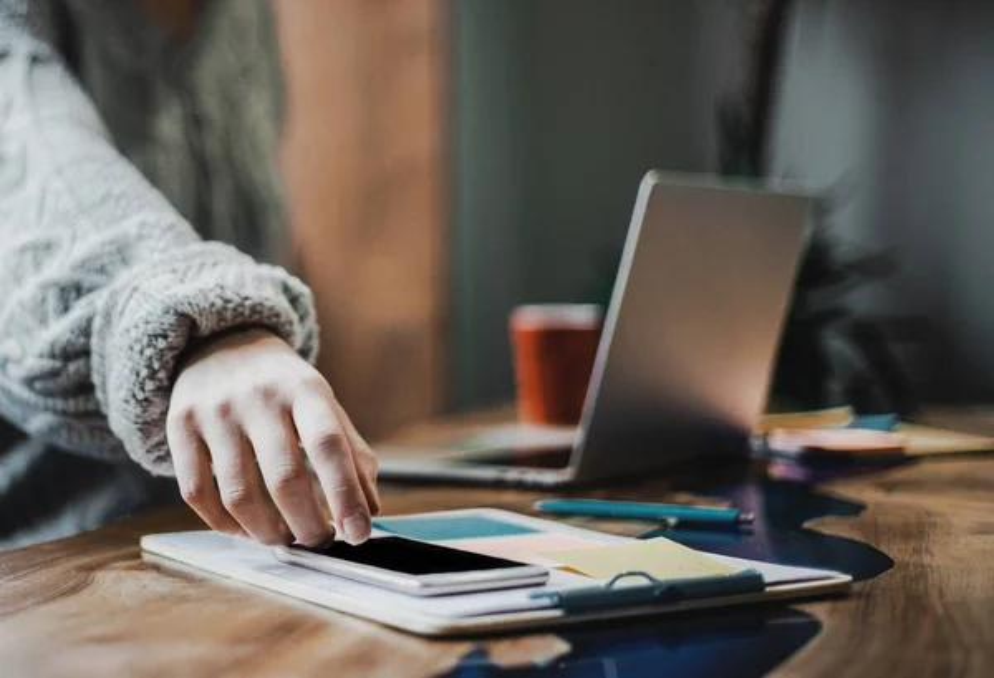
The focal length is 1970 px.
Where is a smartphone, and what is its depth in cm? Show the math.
Location: (413, 566)
Edges: (274, 549), (545, 579)
Span in pixels = sqrt((545 - 274)**2 + (579 - 549)**2) = 273 px
True span ~ 12.1 cm
Distance = focal length * true span / span in pixels = 1970 * 12.1 / 273 = 87.3 cm
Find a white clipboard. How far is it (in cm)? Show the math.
Location: (469, 604)
Edges: (141, 544), (847, 589)
Span in pixels = sqrt((847 - 141)**2 + (589 - 544)**2) = 707 px
True span ~ 30.7 cm
Distance = focal length * true span / span in pixels = 1970 * 30.7 / 707 = 85.5 cm
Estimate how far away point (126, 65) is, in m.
1.597
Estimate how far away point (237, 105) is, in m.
1.755
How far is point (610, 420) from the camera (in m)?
1.273
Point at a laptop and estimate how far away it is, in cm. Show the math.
Location: (661, 343)
Edges: (486, 483), (814, 198)
Span in pixels = sqrt((814 - 486)**2 + (483 - 198)**2) = 435 px
True span ~ 28.8 cm
Distance = focal length * true span / span in pixels = 1970 * 28.8 / 435 = 130.4 cm
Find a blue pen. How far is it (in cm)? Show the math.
Location: (645, 511)
Edges: (535, 504), (754, 518)
Span in pixels = sqrt((754 - 535)**2 + (518 - 504)**2) = 219 px
True span ~ 12.1 cm
Distance = focal length * true span / span in pixels = 1970 * 12.1 / 219 = 108.8 cm
